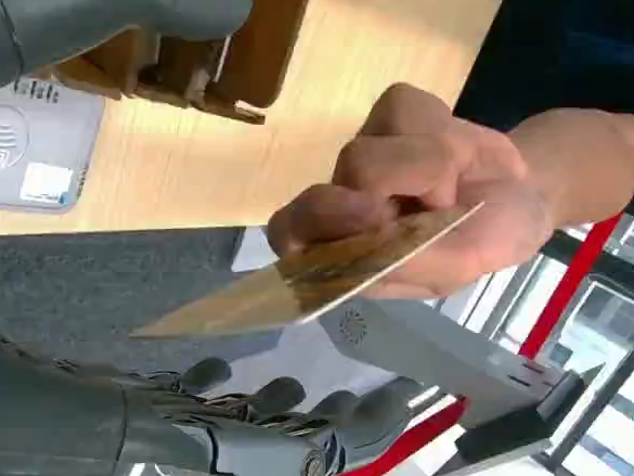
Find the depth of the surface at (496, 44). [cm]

61.5 centimeters

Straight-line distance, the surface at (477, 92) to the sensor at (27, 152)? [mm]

560 millimeters

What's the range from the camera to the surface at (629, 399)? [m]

2.938 meters

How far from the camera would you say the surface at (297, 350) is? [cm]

231.8 centimeters

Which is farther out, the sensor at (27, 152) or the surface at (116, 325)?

the surface at (116, 325)

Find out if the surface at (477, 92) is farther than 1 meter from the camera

no

